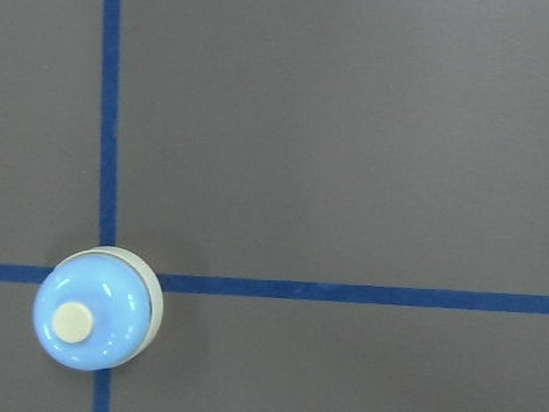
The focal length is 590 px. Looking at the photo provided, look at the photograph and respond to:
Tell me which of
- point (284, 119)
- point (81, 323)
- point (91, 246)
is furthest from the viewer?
point (91, 246)

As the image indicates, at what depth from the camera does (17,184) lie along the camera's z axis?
35.2cm

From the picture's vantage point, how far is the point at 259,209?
1.083ft

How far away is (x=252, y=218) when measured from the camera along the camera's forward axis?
13.02 inches

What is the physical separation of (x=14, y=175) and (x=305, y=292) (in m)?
0.180

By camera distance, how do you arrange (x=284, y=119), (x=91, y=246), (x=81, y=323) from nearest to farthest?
(x=81, y=323) < (x=284, y=119) < (x=91, y=246)

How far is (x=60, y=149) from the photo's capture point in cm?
34.7

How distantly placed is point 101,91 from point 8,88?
5.6 cm

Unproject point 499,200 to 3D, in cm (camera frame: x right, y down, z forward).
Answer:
(12.1, -0.3, 30.9)

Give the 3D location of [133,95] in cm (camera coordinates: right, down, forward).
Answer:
(-8.0, -6.3, 33.9)

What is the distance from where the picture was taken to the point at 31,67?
348 mm

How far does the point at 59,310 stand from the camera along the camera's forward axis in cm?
30.5

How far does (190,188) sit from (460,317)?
164 millimetres

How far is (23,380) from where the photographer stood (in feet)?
1.171

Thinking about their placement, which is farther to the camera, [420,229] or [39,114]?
[39,114]

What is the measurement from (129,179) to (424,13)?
18.8 centimetres

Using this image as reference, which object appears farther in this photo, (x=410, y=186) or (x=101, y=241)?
(x=101, y=241)

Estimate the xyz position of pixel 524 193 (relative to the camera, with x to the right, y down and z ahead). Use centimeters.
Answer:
(13.3, -0.6, 30.7)

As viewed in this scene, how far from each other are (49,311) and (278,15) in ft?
0.645

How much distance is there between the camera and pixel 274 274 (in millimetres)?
330

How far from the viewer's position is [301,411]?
0.332 metres

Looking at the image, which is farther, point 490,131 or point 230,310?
point 230,310

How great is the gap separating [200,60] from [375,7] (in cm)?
10.2
